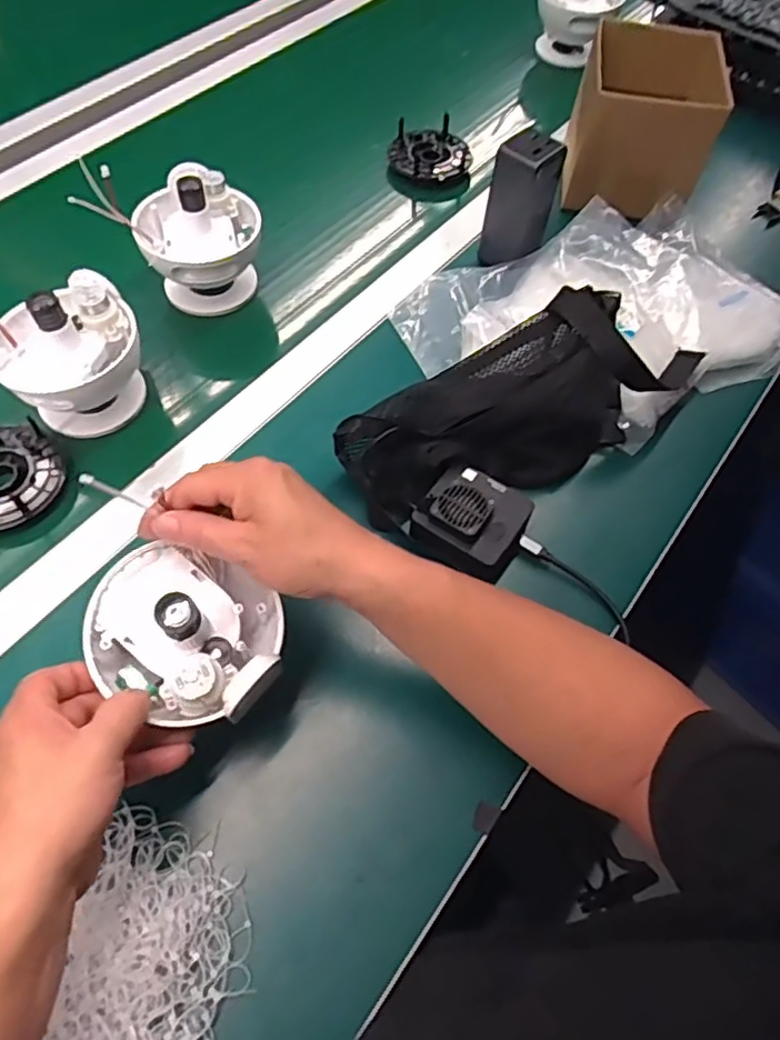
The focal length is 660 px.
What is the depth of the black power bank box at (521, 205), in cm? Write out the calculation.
Edge pixels: (534, 128), (503, 263)
Physical size ~ 13.5 cm
Size in the image = sqrt((534 - 503)**2 + (263 - 128)**2) = 139 px
Distance = focal length * physical size / size in the image = 660 * 13.5 / 139 = 64.1 cm
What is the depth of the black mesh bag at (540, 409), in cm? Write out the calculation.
Edge pixels: (379, 530), (683, 350)
Physical size ~ 29.8 cm
Size in the image = sqrt((683 - 379)**2 + (530 - 350)**2) = 353 px
Distance = focal length * physical size / size in the image = 660 * 29.8 / 353 = 55.7 cm
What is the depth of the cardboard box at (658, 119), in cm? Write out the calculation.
Edge pixels: (636, 23), (638, 220)
Physical size ~ 21.1 cm
Size in the image = sqrt((638 - 636)**2 + (220 - 23)**2) = 197 px
Distance = focal length * physical size / size in the image = 660 * 21.1 / 197 = 70.7 cm
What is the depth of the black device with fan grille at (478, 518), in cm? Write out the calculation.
Edge pixels: (417, 506), (518, 553)
Physical size ~ 8.9 cm
Size in the image = sqrt((518 - 417)**2 + (553 - 506)**2) = 111 px
Distance = focal length * physical size / size in the image = 660 * 8.9 / 111 = 52.9 cm
